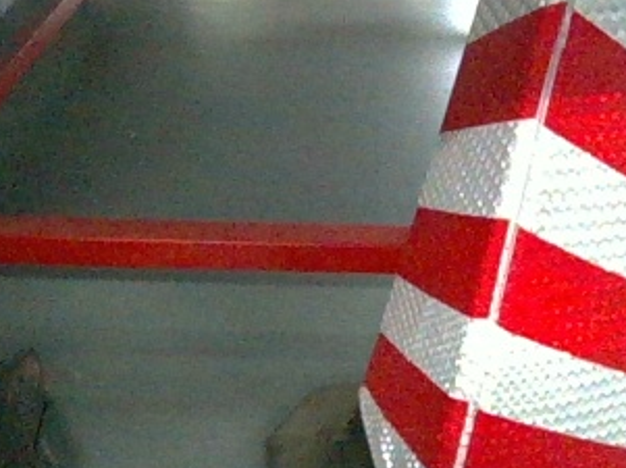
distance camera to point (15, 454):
0.09 m
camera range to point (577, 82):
0.46 m
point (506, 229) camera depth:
0.50 m
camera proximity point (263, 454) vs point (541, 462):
Point (541, 462)
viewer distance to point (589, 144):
0.48 m
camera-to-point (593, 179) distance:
0.49 m
